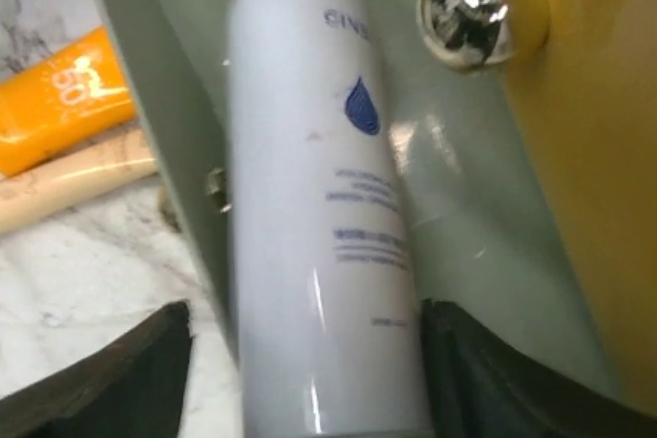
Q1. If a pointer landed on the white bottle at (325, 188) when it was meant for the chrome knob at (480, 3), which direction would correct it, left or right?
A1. Right

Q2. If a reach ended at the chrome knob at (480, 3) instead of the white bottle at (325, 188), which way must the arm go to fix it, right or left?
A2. Left

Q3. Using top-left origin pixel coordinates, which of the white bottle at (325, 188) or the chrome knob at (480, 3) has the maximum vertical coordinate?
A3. The white bottle

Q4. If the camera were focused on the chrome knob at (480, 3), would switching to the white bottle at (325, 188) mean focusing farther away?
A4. Yes

